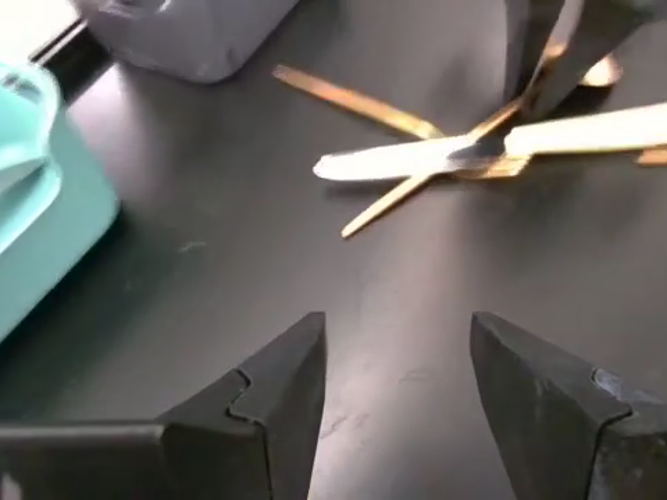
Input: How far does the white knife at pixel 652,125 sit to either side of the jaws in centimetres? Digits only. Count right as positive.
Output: +14.8
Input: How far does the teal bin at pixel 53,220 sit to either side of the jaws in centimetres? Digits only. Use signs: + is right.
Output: -15.4
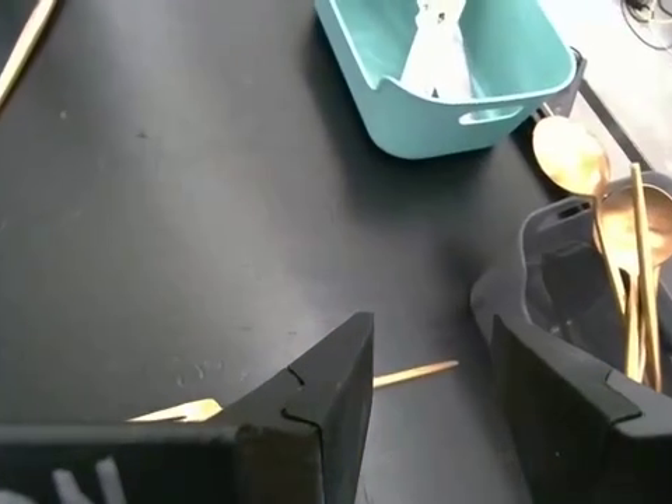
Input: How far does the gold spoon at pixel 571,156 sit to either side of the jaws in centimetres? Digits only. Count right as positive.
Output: +9.1
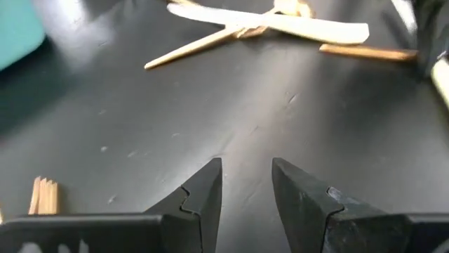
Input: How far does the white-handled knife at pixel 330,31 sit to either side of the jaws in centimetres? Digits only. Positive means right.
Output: +9.9
